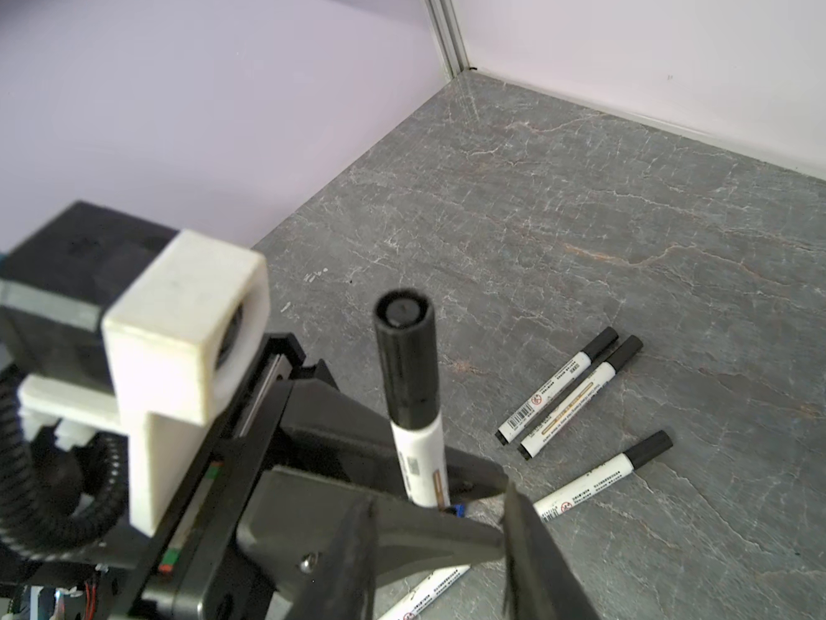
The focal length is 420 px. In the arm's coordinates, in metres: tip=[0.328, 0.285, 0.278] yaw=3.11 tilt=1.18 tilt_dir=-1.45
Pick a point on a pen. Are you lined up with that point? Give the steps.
Pen: pixel (567, 409)
Where the gripper would land if lowered straight down: (565, 604)
Error right in the picture ≈ 0.027 m
Error up in the picture ≈ 0.121 m
Picture right, in the arm's axes = (cos(yaw), sin(yaw)) = (cos(3.11), sin(3.11)) = (-1.000, 0.032)
Picture up, in the arm's axes = (-sin(yaw), cos(yaw)) = (-0.032, -1.000)
Move = error right · picture right + error up · picture up = 0.027 · (-1.000, 0.032) + 0.121 · (-0.032, -1.000) = (-0.031, -0.120) m
New position = tip + move = (0.328, 0.285) + (-0.031, -0.120) = (0.297, 0.165) m
Distance to move = √((-0.031)² + (-0.120)²) = 0.124 m
Lined up (within 0.02 m)? 0.124 ≥ 0.02, so no
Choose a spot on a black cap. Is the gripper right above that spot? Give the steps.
Black cap: pixel (405, 331)
Where the gripper would land if lowered straight down: (565, 604)
Error right in the picture ≈ 0.006 m, after correcting for the viewing angle (in raw pixels, the point is left of the landing spot)
Error up in the picture ≈ 0.024 m
Picture right, in the arm's axes = (cos(yaw), sin(yaw)) = (cos(3.11), sin(3.11)) = (-1.000, 0.032)
Picture up, in the arm's axes = (-sin(yaw), cos(yaw)) = (-0.032, -1.000)
Move = error right · picture right + error up · picture up = 0.006 · (-1.000, 0.032) + 0.024 · (-0.032, -1.000) = (-0.007, -0.024) m
New position = tip + move = (0.328, 0.285) + (-0.007, -0.024) = (0.321, 0.261) m
Distance to move = √((-0.007)² + (-0.024)²) = 0.025 m
Lined up (within 0.02 m)? 0.025 ≥ 0.02, so no
